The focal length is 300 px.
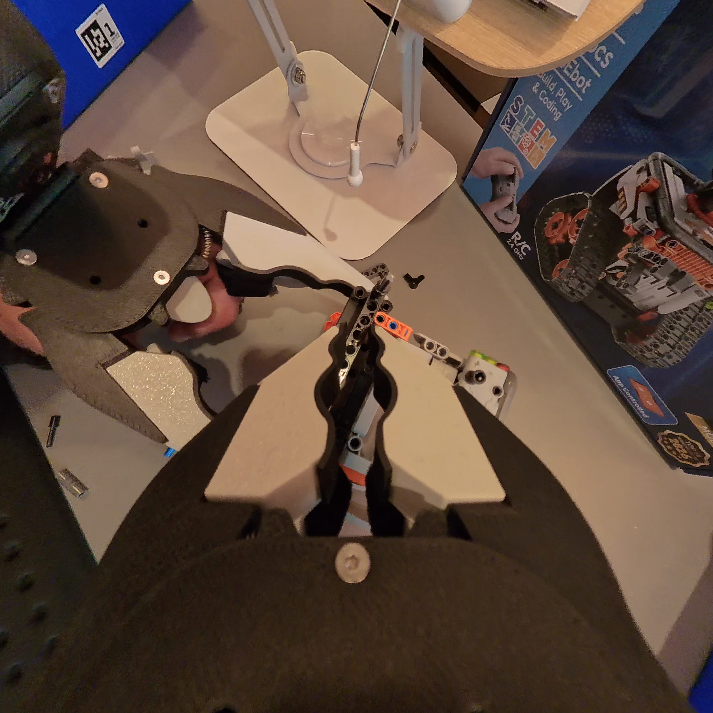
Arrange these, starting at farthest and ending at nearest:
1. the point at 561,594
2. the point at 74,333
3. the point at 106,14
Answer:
the point at 106,14, the point at 74,333, the point at 561,594

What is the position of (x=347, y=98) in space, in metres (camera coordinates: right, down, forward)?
(-0.009, -0.274, 0.318)

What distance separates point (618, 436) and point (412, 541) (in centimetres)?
29.6

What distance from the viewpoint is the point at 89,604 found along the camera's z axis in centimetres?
4.7

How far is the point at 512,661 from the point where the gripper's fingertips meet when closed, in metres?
0.13

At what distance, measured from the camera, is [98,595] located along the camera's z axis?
0.159ft

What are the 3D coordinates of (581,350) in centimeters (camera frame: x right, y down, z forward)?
(20.4, -0.6, 27.1)

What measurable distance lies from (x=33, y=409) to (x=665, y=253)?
462mm

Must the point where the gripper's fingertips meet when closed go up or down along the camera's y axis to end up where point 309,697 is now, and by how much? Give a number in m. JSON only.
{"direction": "down", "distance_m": 0.057}

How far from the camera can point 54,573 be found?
199 millimetres

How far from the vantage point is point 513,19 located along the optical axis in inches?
5.03

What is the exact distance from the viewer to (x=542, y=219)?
0.797ft

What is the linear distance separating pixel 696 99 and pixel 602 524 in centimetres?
27.6

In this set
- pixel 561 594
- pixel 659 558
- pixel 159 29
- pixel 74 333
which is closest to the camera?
pixel 561 594

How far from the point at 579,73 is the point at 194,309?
26.3 centimetres

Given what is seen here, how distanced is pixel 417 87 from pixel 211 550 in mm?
292

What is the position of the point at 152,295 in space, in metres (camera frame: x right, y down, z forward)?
(-0.088, -0.026, 0.129)

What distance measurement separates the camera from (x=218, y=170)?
0.970ft

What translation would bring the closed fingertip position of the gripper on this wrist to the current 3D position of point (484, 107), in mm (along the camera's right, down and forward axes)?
(140, -260, 178)

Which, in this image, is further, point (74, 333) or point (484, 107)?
point (484, 107)

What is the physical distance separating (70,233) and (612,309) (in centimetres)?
32.7

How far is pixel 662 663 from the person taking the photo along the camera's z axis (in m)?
0.22

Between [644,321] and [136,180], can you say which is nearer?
[136,180]

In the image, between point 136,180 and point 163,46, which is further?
point 163,46

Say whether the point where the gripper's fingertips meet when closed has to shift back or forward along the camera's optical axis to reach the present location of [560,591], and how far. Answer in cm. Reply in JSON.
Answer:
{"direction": "back", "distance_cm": 10.3}

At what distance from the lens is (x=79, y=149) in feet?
0.96

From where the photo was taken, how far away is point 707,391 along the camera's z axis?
0.653ft
